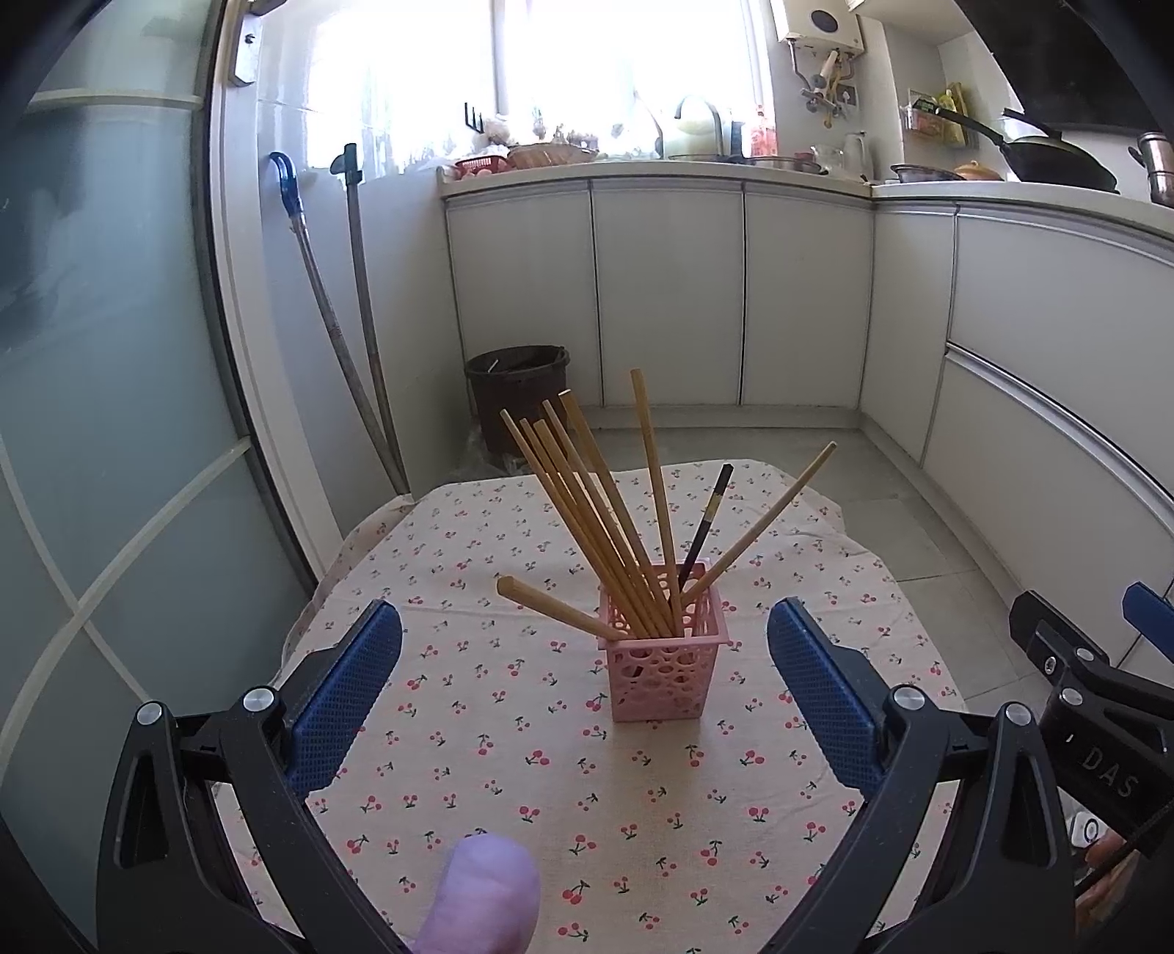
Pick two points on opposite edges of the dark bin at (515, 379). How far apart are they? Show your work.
True size ≈ 21.9 cm
Edge pixels: (477, 411), (565, 386)
Apparent size = √((565 − 477)² + (411 − 386)²) = 91 px
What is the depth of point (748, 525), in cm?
48.7
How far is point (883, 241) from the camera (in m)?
0.91
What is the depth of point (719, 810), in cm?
22.9
